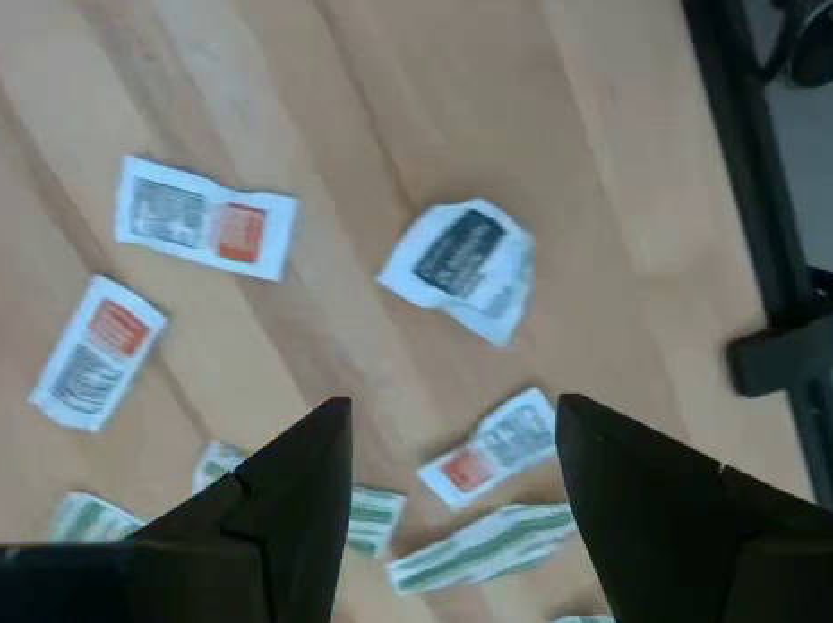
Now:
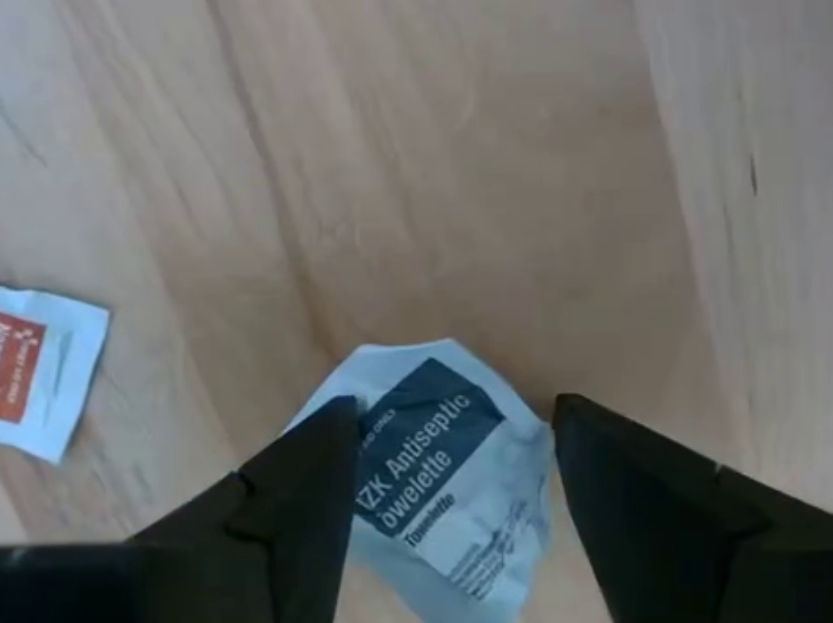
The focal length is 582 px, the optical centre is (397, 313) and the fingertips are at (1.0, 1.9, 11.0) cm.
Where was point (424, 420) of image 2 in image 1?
[464, 239]
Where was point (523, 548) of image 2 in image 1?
[520, 291]
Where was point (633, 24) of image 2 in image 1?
[540, 13]
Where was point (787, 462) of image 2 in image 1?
[651, 246]
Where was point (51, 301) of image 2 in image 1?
[267, 197]
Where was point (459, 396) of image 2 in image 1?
[483, 224]
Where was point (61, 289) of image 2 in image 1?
[271, 190]
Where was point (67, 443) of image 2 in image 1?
[280, 270]
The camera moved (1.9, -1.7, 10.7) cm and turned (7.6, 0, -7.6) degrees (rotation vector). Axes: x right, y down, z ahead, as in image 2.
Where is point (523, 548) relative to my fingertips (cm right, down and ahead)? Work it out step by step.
Same point in image 1: (520, 291)
Lens distortion: small
Without the rotation = (520, 291) rotated by (-7.6, 0, 7.6) degrees = (517, 385)
Shift in y = 385 - 548 = -163 px
Pixels from centre = 385 - 313 = 72 px
Depth = (focal length · move down - pixels from centre · move ahead) / shift = (582 · (-1.7) - 72 · 10.7) / (-163) = (-989.4 - 770.4) / (-163) = -1759.8 / (-163) = 10.8 cm
Right of the camera = (x - centre x) · depth / focal length = (523 - 397) · 10.8 / 582 = 2.3 cm
Down from the camera = (y - centre y) · depth / focal length = (548 - 313) · 10.8 / 582 = 4.4 cm
From the fingertips = (right, down, depth) - fingertips = (2.3, 4.4, 10.8) - (1.0, 1.9, 11.0) = (1.3, 2.5, -0.2) cm
Between the fingers? no
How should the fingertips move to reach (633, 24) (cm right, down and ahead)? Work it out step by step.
Same point in image 1: (540, 13)
Lens distortion: small
Without the rotation = (540, 13) rotated by (-7.6, 0, 7.6) degrees = (564, 125)
Shift in y = 125 - 24 = 101 px
Pixels from centre = 125 - 313 = -188 px
Depth = (focal length · move down - pixels from centre · move ahead) / shift = (582 · (-1.7) - (-188) · 10.7) / 101 = (-989.4 - (-2011.6)) / 101 = 1022.2 / 101 = 10.1 cm
Right of the camera = (x - centre x) · depth / focal length = (633 - 397) · 10.1 / 582 = 4.1 cm
Down from the camera = (y - centre y) · depth / focal length = (24 - 313) · 10.1 / 582 = -5.0 cm
From the fingertips = (right, down, depth) - fingertips = (4.1, -5.0, 10.1) - (1.0, 1.9, 11.0) = (3.1, -6.9, -0.9) cm
Between the fingers? no
